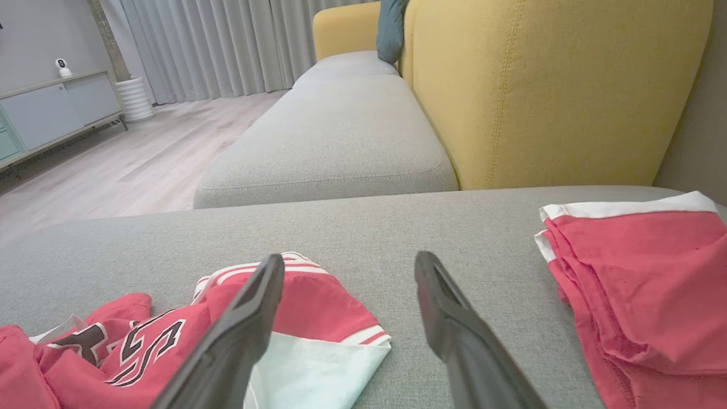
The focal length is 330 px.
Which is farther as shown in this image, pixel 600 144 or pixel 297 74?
pixel 297 74

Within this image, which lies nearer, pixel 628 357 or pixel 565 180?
pixel 628 357

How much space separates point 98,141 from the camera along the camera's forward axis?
100.34 inches

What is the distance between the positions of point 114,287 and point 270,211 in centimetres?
20.7

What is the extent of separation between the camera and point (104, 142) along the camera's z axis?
8.161 feet

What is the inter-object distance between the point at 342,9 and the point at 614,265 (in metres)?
2.837

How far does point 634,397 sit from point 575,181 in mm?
455

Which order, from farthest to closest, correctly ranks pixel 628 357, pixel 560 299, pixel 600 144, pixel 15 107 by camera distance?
pixel 15 107
pixel 600 144
pixel 560 299
pixel 628 357

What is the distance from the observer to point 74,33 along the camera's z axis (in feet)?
8.698

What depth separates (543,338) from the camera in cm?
23.3

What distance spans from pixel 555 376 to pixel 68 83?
3.159 m

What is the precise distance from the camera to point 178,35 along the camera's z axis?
3432mm

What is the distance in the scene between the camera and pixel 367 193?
0.638 metres

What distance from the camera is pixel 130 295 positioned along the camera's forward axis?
0.280 m

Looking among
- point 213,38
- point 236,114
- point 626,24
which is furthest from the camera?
point 213,38

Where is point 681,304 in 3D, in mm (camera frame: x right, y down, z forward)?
(204, 64, 205)

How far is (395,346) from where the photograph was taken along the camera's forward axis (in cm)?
23.5

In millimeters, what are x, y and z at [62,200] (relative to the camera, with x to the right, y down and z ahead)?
(-1544, -27, 1554)

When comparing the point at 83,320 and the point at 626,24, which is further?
the point at 626,24

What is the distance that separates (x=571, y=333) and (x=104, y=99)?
336.0 cm

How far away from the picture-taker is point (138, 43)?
11.340ft

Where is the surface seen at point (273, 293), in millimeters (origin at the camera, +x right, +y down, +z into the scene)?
(-26, 26, 90)

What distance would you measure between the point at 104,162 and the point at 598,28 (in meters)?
2.564
